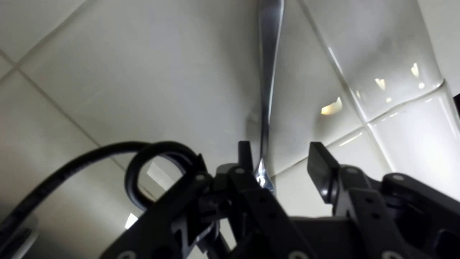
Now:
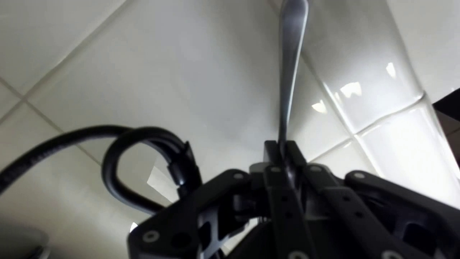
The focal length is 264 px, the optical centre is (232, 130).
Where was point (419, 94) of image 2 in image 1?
[438, 82]
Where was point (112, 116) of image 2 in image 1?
[111, 91]
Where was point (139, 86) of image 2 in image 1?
[140, 58]
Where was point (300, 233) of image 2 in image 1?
on the gripper
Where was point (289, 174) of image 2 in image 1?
moved
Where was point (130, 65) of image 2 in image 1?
[133, 35]
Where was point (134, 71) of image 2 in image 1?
[136, 41]
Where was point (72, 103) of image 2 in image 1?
[68, 74]
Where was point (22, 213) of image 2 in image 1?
[11, 192]
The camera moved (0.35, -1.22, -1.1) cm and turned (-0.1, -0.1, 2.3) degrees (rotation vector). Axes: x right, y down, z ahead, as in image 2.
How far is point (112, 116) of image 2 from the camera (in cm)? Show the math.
Same point in image 1: (111, 91)
Lens distortion: small
Corrected for the turn = (111, 91) rotated by (0.1, 0.1, -2.3) degrees = (110, 95)
Parallax in y = 95 − 116 = -21 px
Pixels from centre = 95 − 130 = -35 px
Depth = (focal length × move down − pixels from centre × move ahead) ÷ parallax = (264 × (-1.22) − (-35) × (-1.1)) ÷ (-21) = (-322.08 − 38.5) ÷ (-21) = -360.58 ÷ (-21) = 17.2 cm
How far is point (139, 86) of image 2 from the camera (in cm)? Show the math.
Same point in image 1: (140, 58)
Lens distortion: small
Corrected for the turn = (140, 58) rotated by (0.1, 0.1, -2.3) degrees = (138, 61)
Parallax in y = 61 − 86 = -25 px
Pixels from centre = 61 − 130 = -69 px
Depth = (focal length × move down − pixels from centre × move ahead) ÷ parallax = (264 × (-1.22) − (-69) × (-1.1)) ÷ (-25) = (-322.08 − 75.9) ÷ (-25) = -397.98 ÷ (-25) = 15.9 cm
